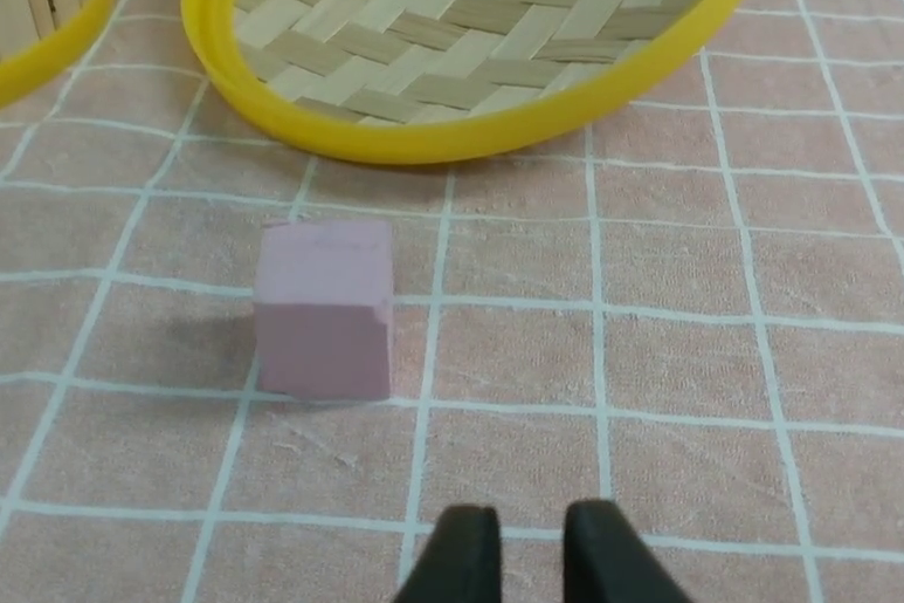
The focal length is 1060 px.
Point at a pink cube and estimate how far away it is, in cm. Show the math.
Pixel: (325, 275)
Edges: (324, 221), (324, 399)
Size in the image = 399 - 221 = 178 px
True size ≈ 4.7 cm
Distance from the camera = focal length × true size / size in the image = 1060 × 4.7 / 178 = 28.0 cm
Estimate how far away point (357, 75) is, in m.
0.39
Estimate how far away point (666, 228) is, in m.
0.34
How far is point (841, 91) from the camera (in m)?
0.41
